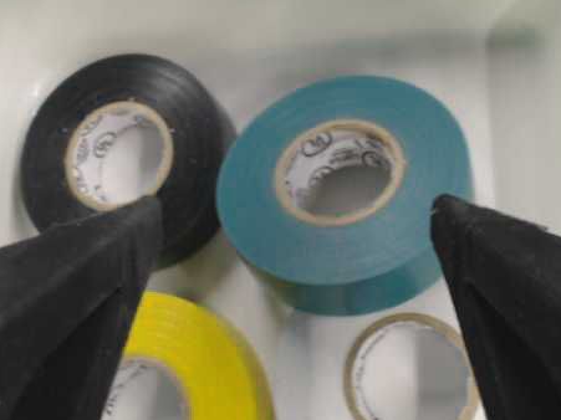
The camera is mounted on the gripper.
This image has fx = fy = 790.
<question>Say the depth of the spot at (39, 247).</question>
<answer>approximately 123 millimetres</answer>
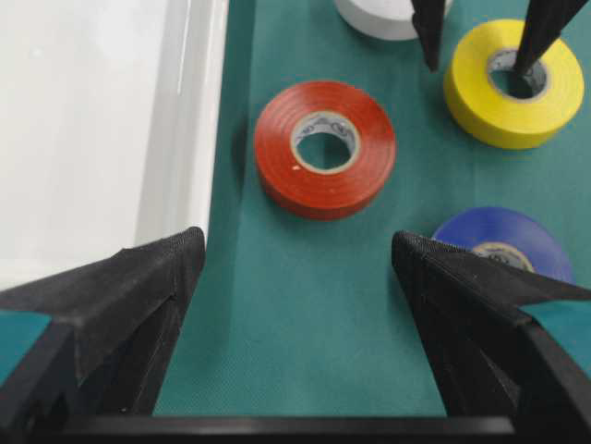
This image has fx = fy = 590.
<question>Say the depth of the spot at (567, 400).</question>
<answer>approximately 78 millimetres</answer>
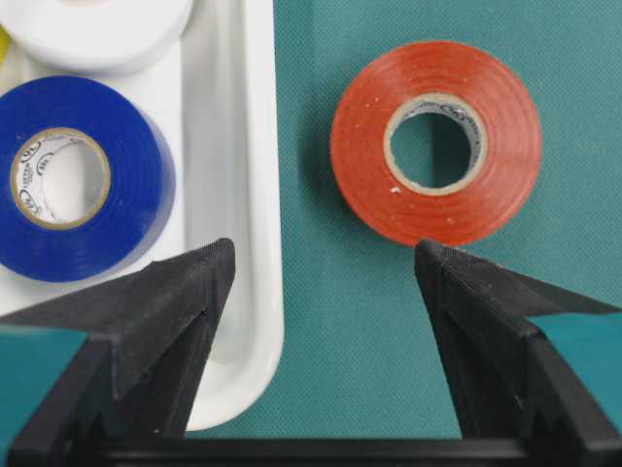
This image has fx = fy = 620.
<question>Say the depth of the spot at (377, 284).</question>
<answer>approximately 236 millimetres</answer>
